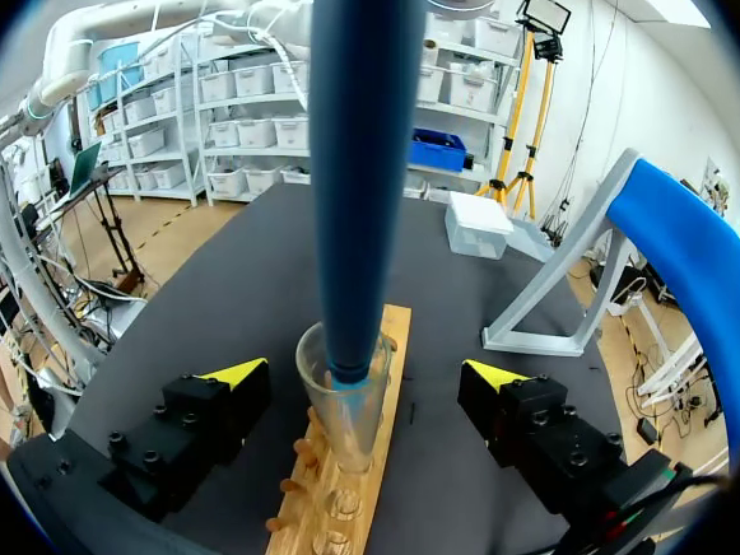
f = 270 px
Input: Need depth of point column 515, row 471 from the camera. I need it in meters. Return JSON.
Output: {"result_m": 0.183}
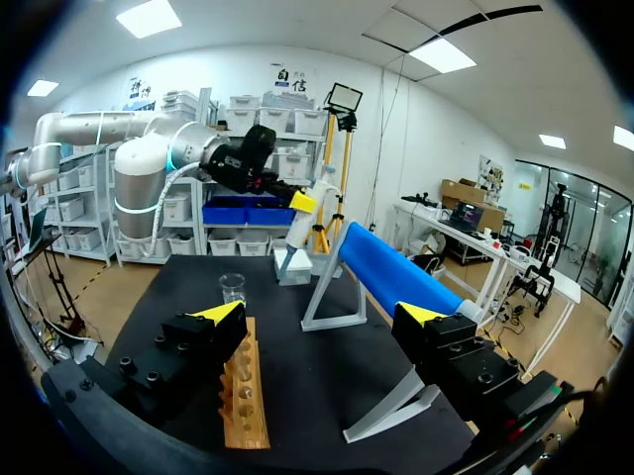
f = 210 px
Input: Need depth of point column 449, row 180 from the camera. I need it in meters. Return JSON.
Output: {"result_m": 2.672}
